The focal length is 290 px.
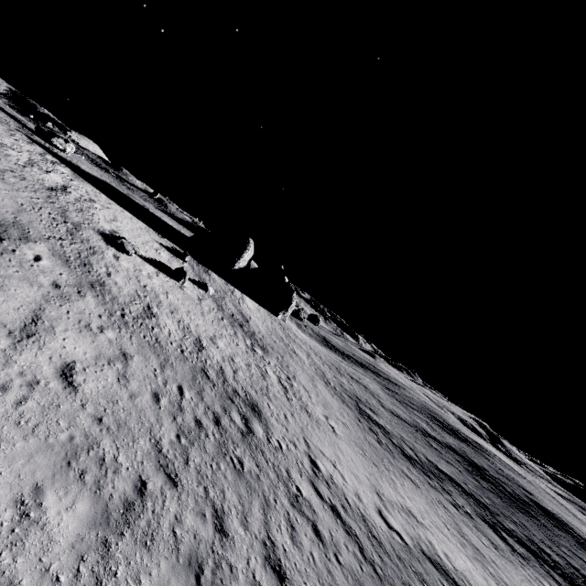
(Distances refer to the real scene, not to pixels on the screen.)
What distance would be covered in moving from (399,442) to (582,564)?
20.1 metres

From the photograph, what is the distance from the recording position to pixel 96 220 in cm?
2197

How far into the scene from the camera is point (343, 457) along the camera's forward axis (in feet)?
64.1

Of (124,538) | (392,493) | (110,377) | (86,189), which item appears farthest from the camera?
(86,189)

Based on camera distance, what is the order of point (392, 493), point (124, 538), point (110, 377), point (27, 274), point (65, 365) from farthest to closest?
1. point (392, 493)
2. point (27, 274)
3. point (110, 377)
4. point (65, 365)
5. point (124, 538)

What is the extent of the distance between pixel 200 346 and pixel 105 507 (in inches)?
471

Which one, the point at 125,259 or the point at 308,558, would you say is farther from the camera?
the point at 125,259

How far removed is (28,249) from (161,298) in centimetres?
793

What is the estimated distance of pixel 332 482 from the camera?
15641mm

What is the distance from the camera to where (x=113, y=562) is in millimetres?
6059

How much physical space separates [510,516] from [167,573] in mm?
38567

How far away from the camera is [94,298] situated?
13.9 m

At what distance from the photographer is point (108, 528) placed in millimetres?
6523

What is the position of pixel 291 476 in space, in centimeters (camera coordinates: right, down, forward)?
(-6, 842, 1345)

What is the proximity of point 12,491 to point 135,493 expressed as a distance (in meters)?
2.67

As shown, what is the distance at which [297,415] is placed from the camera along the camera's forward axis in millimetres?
20594

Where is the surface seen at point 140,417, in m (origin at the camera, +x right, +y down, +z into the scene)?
(-5.19, 4.22, 9.98)

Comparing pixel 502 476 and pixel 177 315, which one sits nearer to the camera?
pixel 177 315

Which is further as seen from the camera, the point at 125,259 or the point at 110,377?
the point at 125,259

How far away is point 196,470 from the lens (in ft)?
32.0

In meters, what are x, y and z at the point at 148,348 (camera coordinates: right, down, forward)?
(-6.87, 2.64, 13.96)

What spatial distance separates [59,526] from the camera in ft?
19.5

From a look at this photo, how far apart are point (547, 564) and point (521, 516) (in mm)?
8785
